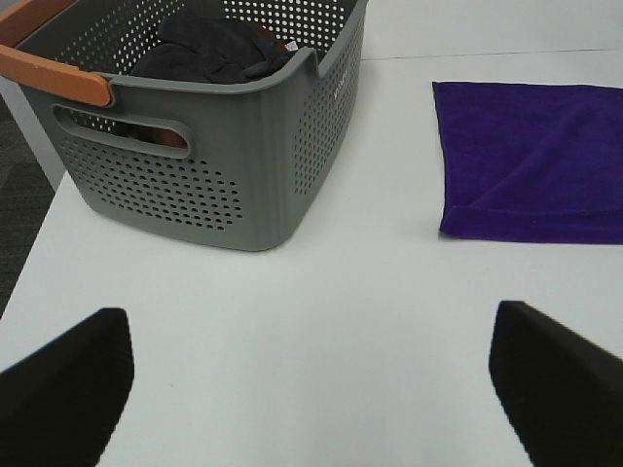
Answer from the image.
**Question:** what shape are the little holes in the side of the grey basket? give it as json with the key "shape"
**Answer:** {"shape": "oval"}

**Question:** Question for the scene: gripper goes 40 cm ahead in its facing direction — is the orange handle at (54, 73) still beyond it?
**Answer:** Nope.

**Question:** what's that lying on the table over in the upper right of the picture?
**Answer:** it's a dark purple cloth.

**Question:** In the wrist cam, what up/down offset separates the end effector's pointing axis from the orange handle at (54, 73)? Roughly is fine.
**Answer:** Up: 4 cm.

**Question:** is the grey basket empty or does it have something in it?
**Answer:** it has something in it, including some dark fabric.

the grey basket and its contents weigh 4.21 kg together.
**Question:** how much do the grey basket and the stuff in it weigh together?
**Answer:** together they weigh 4.21 kg.

